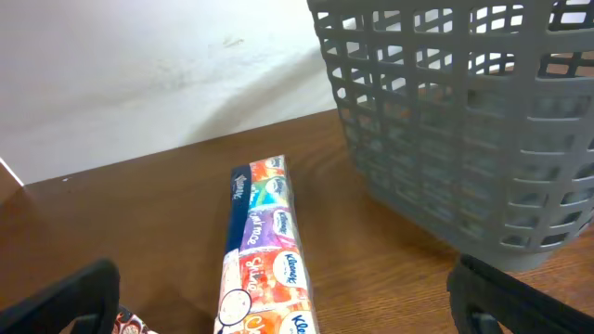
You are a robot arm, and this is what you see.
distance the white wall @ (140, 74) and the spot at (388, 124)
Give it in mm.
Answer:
471
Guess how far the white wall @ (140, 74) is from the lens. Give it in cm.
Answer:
53.5
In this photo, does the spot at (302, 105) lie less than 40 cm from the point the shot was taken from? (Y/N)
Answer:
N
